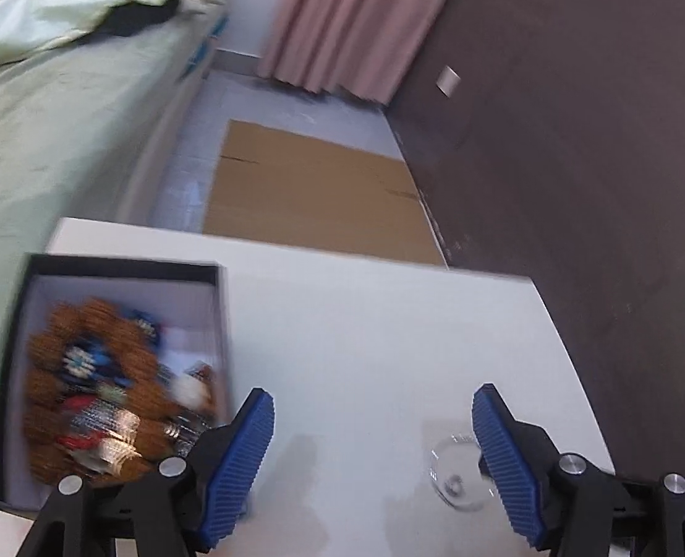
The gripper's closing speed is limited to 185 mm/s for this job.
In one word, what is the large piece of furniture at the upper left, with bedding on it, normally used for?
Sleeping
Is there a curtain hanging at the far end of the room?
Yes, a curtain hangs at the far end.
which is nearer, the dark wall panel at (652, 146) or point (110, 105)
Point (110, 105)
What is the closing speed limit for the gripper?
185 mm/s
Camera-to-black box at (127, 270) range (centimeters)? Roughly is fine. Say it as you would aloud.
Seventeen centimetres
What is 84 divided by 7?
12
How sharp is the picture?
Somewhat blurry, with motion blur
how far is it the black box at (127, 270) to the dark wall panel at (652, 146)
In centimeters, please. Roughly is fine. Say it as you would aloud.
Eighty-one centimetres
